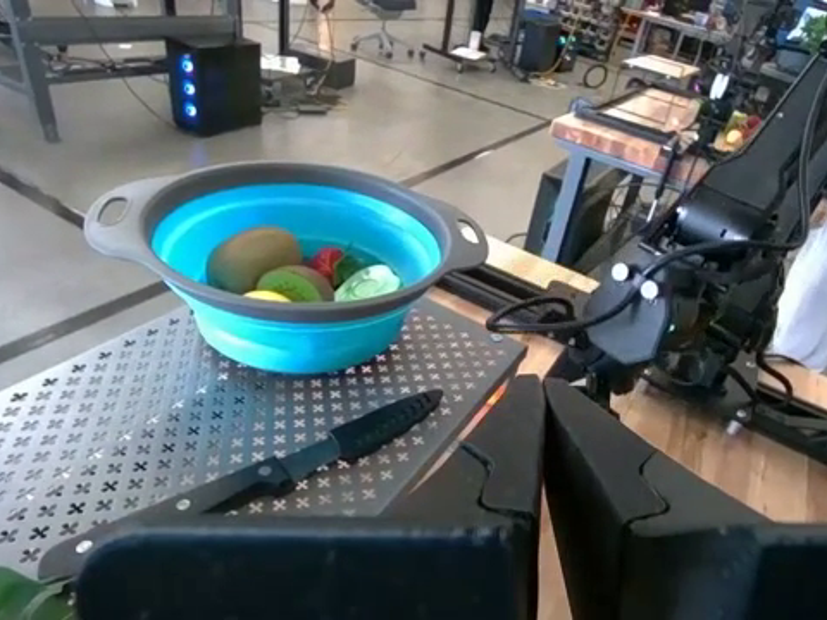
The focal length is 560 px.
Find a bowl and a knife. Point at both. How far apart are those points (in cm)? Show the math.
Bowl: at (159, 223), depth ≈ 34.9 cm
Knife: at (269, 479), depth ≈ 28.2 cm
Difference across the image ≈ 17.1 cm
Depth difference = 34.9 - 28.2 = 6.7 cm
Distance = √(difference across the image² + depth difference²) = √(17.1² + 6.7²) = 18.4 cm
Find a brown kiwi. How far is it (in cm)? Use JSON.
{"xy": [257, 250], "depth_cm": 38.7}
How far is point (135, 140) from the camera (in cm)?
290.3
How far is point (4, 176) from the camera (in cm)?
236.5
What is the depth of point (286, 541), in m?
0.034
